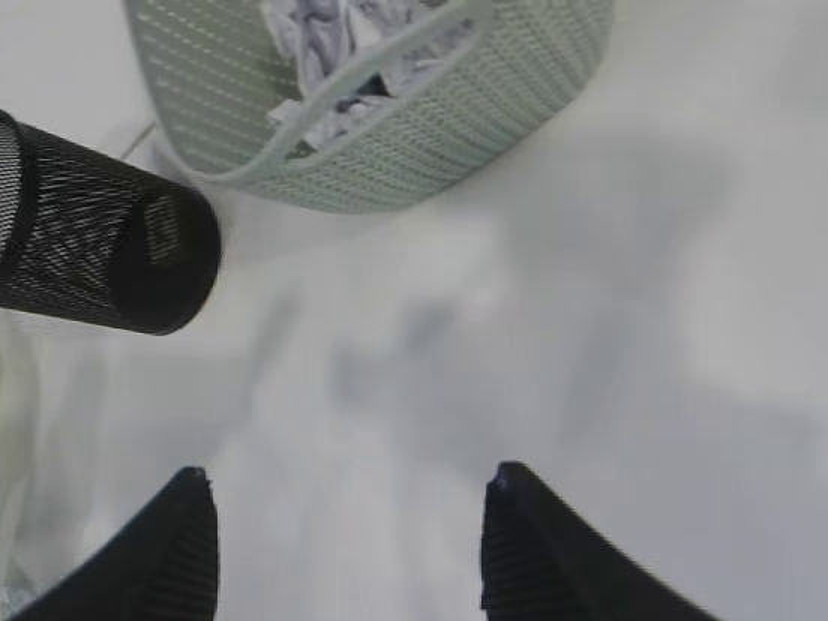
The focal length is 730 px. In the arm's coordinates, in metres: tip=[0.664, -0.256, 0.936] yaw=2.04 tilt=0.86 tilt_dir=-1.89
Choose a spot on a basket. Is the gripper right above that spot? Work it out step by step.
Basket: pixel (470, 105)
Spot straight below the gripper: (625, 461)
Gap right in the picture: about -0.024 m
Gap up in the picture: about 0.107 m
Picture right, in the arm's axes = (cos(yaw), sin(yaw)) = (cos(2.04), sin(2.04)) = (-0.452, 0.892)
Picture up, in the arm's axes = (-sin(yaw), cos(yaw)) = (-0.892, -0.452)
Move = gap right * picture right + gap up * picture up = -0.024 * (-0.452, 0.892) + 0.107 * (-0.892, -0.452) = (-0.085, -0.070) m
Target = tip + move = (0.664, -0.256) + (-0.085, -0.070) = (0.579, -0.326) m
Length of the move = sqrt((-0.085)^2 + (-0.070)^2) = 0.110 m
Lined up (within 0.02 m)? 0.110 >= 0.02, so no
